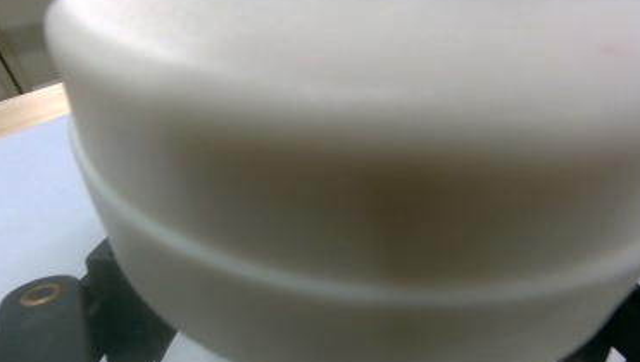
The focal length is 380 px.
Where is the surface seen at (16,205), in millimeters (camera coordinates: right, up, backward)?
(-150, -12, -178)

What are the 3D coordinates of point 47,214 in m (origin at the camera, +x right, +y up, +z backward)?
(-0.132, -0.016, -0.174)

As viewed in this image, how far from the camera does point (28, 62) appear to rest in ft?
3.695

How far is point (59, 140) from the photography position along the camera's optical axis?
218mm

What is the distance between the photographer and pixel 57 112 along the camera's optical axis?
0.281 m

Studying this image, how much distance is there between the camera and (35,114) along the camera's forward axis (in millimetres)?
278

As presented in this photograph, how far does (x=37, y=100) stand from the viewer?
29.2 cm

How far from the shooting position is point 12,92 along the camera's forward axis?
1127 mm

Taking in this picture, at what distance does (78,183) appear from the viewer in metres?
0.191

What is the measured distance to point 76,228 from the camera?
168 mm

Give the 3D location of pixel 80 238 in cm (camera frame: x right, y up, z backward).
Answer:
(-10.8, -2.6, -16.3)

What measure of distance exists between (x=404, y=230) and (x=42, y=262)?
16.8 centimetres

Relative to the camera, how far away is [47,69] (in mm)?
1176
